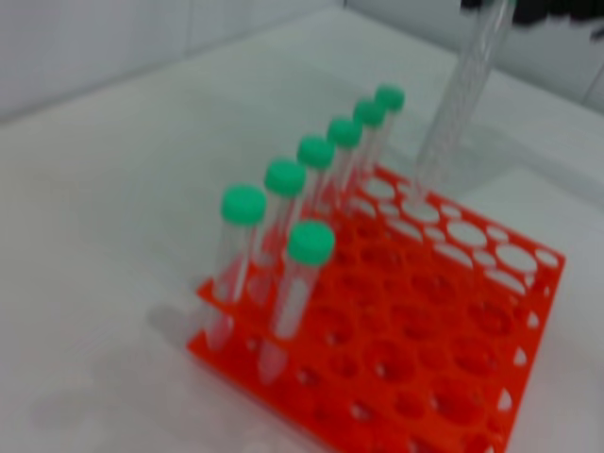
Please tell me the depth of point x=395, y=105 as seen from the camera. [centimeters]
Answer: 39.8 cm or so.
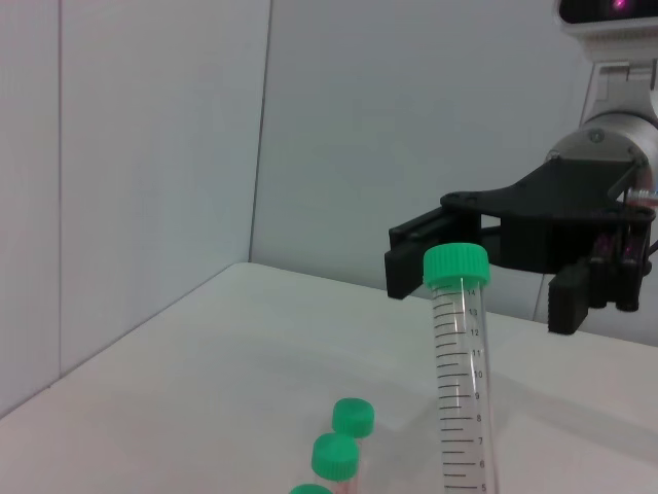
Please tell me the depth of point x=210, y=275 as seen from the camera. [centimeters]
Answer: 77.5 cm or so.
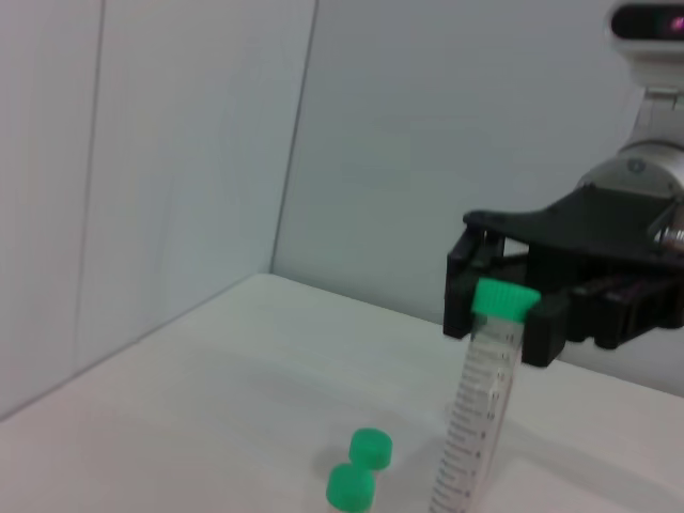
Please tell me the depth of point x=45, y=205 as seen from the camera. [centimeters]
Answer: 44.1 cm or so.
